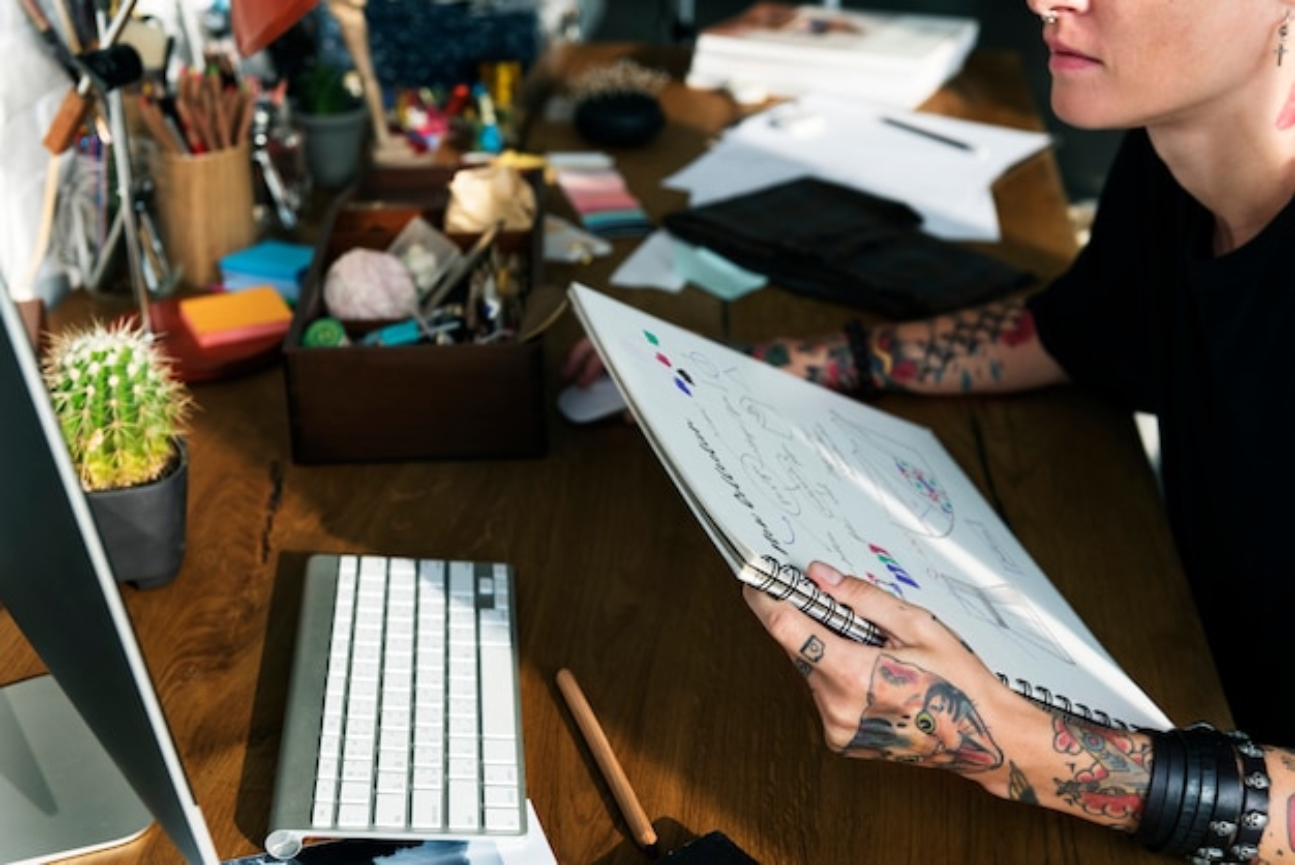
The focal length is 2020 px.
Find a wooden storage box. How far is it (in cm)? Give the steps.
Location: (418, 373)
Endpoints: (375, 170), (431, 458)
Apparent span = √((431 − 375)² + (458 − 170)²) = 293 px
Physical span ≈ 23.2 cm
Depth = focal length × physical span ÷ apparent span = 2020 × 23.2 ÷ 293 = 159.9 cm
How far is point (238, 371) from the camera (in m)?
1.720
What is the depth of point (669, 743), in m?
1.346
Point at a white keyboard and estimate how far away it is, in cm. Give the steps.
Location: (402, 704)
Endpoints: (377, 837), (429, 561)
Apparent span = √((429 − 377)² + (837 − 561)²) = 281 px
Physical span ≈ 18.4 cm
Depth = focal length × physical span ÷ apparent span = 2020 × 18.4 ÷ 281 = 132.3 cm
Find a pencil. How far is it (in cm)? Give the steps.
Location: (607, 762)
Endpoints: (561, 669), (654, 851)
Apparent span = √((654 − 561)² + (851 − 669)²) = 204 px
Physical span ≈ 13.3 cm
Depth = focal length × physical span ÷ apparent span = 2020 × 13.3 ÷ 204 = 131.7 cm
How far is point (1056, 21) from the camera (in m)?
1.499
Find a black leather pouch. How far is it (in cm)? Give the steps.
Location: (845, 249)
Endpoints: (667, 216), (1022, 286)
Apparent span = √((1022 − 667)² + (286 − 216)²) = 362 px
Physical span ≈ 35.6 cm
Depth = focal length × physical span ÷ apparent span = 2020 × 35.6 ÷ 362 = 198.7 cm
